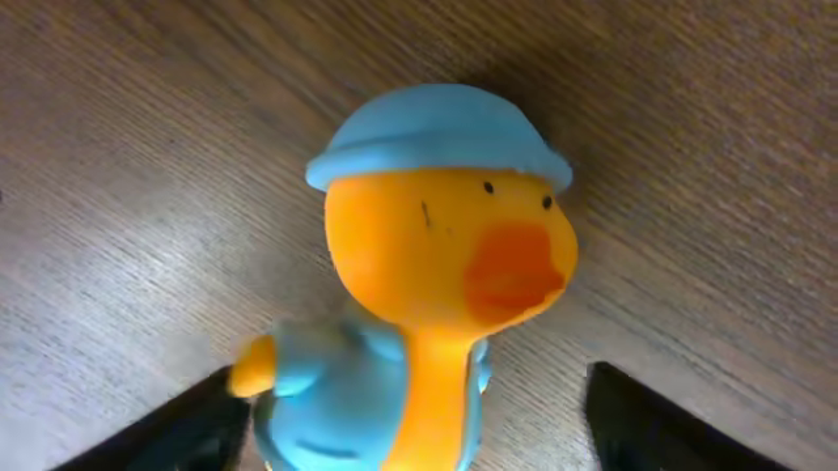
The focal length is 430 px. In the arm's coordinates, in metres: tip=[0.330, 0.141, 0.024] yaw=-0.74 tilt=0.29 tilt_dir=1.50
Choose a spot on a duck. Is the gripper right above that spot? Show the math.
Duck: pixel (439, 249)
Going straight down, the gripper lands at: (416, 387)
Error right in the picture ≈ 0.006 m
Error up in the picture ≈ 0.037 m
Picture right, in the arm's axes = (cos(yaw), sin(yaw)) = (cos(-0.74), sin(-0.74)) = (0.738, -0.674)
Picture up, in the arm's axes = (-sin(yaw), cos(yaw)) = (0.674, 0.738)
Move = error right × picture right + error up × picture up = 0.006 × (0.738, -0.674) + 0.037 × (0.674, 0.738) = (0.029, 0.023) m
Target = tip + move = (0.330, 0.141) + (0.029, 0.023) = (0.359, 0.164) m
Length of the move = √(0.029² + 0.023²) = 0.037 m
Lined up (within 0.02 m)? 0.037 ≥ 0.02, so no
